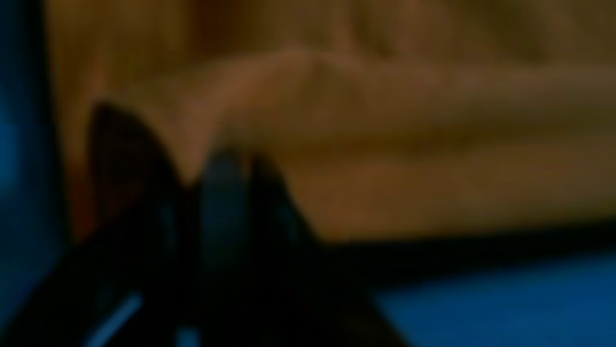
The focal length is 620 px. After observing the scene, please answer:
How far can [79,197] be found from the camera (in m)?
0.149

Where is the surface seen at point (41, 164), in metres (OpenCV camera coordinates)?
(-0.066, -0.002, 0.147)

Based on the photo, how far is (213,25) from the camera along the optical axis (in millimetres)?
159

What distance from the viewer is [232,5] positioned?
160 mm

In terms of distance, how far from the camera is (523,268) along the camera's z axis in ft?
0.682

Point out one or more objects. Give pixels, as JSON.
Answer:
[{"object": "hem", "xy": [500, 131]}]

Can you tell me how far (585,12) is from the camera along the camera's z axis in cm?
20.4

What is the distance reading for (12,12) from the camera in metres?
0.147

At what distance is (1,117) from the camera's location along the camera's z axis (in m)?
0.144

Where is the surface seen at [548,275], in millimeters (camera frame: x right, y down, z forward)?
(76, 34, 212)

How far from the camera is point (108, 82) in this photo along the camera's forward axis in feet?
0.500
